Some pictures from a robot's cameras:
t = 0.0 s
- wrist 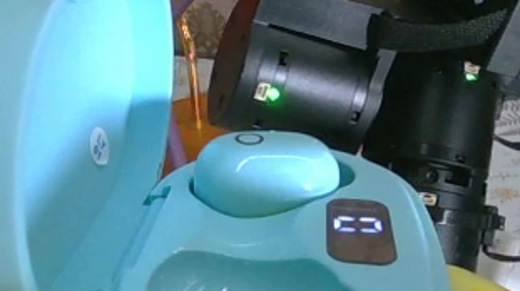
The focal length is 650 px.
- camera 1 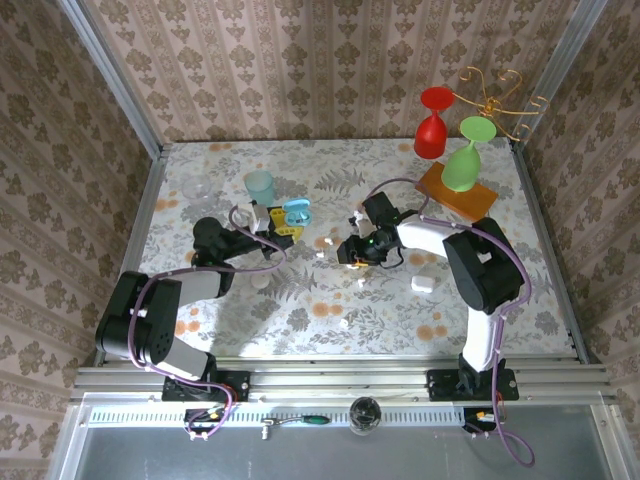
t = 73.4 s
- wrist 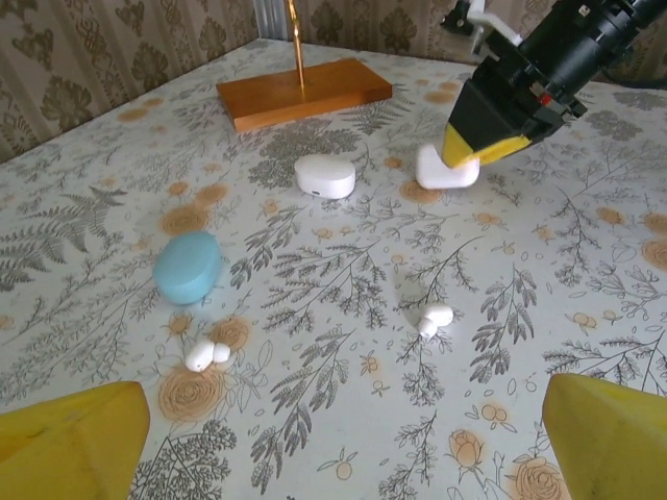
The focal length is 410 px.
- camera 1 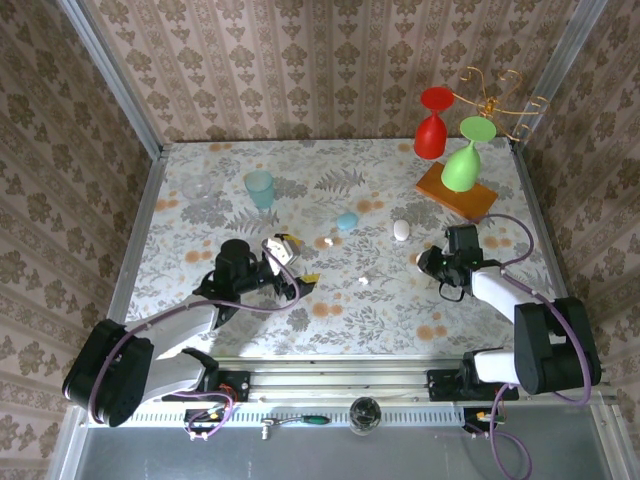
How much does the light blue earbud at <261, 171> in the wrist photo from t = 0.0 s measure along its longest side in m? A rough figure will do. 0.02 meters
